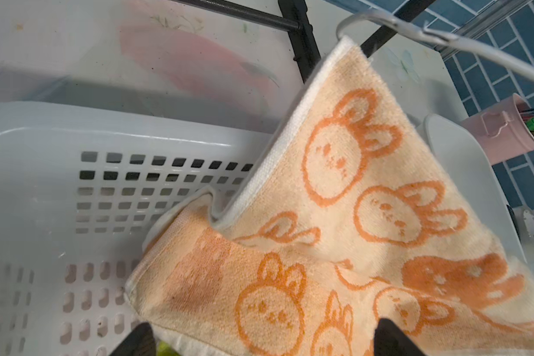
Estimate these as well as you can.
1. If I add a logo on one half, which half keeps it off the part of the basket at (20, 204), left or right?
right
2. Because of the basket at (20, 204), which side of the frame is the safe lane, left or right?
right
3. Scanning sideways across the image, starting from which edge, left or right, would the orange towel at (350, 238) turn up later?
left
